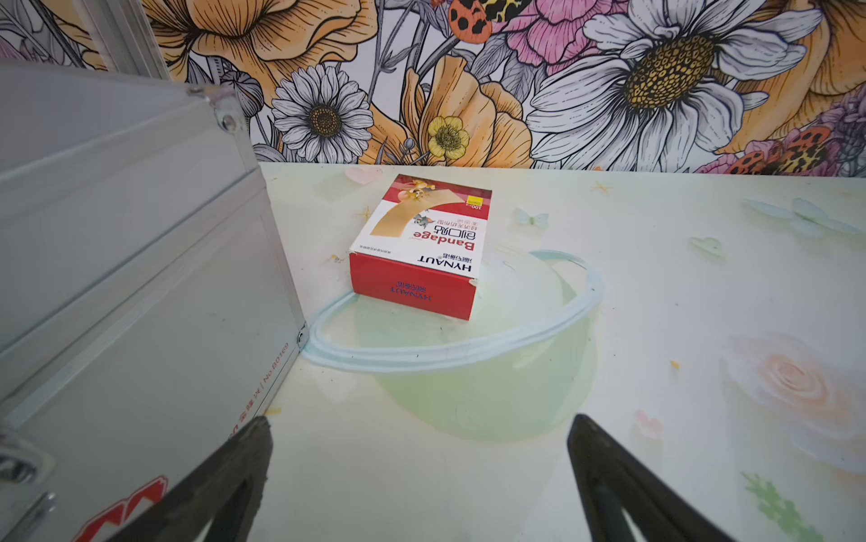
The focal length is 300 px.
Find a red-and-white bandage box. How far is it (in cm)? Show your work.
Pixel: (422, 244)
Edges: (359, 233), (481, 255)
Size in the image = √((481 − 359)² + (255 − 233)²) = 124 px
Physical size ≈ 10.1 cm
Distance from the camera = focal length × physical size ÷ size in the image = 300 × 10.1 ÷ 124 = 24.4 cm
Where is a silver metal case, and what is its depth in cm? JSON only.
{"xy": [131, 262], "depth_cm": 9.9}
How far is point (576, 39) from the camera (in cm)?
36.2
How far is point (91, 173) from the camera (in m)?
0.09
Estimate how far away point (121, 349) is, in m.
0.10
